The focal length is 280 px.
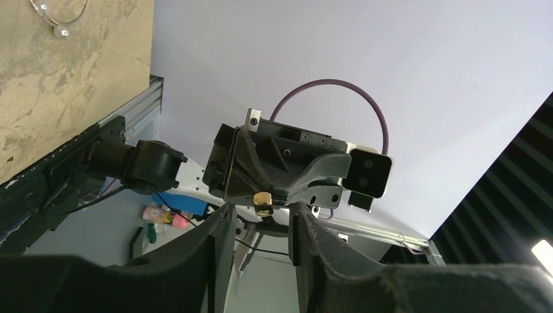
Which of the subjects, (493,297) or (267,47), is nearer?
(493,297)

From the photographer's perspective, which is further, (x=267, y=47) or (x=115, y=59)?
(x=267, y=47)

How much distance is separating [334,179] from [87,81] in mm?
415

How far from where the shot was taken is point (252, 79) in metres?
0.697

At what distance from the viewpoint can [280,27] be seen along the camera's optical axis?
2.076ft

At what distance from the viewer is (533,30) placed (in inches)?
23.70

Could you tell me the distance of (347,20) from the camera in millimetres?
619

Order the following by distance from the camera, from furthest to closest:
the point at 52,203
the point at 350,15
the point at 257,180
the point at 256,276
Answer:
the point at 256,276 > the point at 350,15 > the point at 52,203 > the point at 257,180

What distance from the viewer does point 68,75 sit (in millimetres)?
384

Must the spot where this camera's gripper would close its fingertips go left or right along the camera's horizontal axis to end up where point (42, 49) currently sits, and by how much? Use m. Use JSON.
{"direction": "left", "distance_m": 0.276}

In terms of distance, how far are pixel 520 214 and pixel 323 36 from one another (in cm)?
228.5

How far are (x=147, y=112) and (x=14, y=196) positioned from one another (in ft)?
1.203

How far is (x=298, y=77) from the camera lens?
68.8 cm

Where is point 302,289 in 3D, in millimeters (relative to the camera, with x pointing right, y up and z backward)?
(7, -41, -88)

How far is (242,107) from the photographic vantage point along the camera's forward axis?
736mm

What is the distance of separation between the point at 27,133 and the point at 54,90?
64 millimetres

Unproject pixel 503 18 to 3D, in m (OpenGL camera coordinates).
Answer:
(0.479, 0.301, -0.595)

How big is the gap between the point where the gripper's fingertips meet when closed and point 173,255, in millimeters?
75

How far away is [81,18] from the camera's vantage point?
378 millimetres

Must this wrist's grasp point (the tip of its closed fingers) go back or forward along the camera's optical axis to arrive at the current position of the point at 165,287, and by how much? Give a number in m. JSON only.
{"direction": "back", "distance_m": 0.097}

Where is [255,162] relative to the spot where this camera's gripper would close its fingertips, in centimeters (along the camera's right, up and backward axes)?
(-0.7, 2.3, -2.4)

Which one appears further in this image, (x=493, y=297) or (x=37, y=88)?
(x=37, y=88)

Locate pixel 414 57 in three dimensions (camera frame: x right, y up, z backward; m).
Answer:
(0.312, 0.236, -0.648)

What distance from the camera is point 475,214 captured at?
2408 millimetres

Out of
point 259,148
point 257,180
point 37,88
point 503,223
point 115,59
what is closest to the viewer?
point 257,180

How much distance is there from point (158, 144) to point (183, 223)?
431mm

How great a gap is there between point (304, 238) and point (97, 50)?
1.596 ft
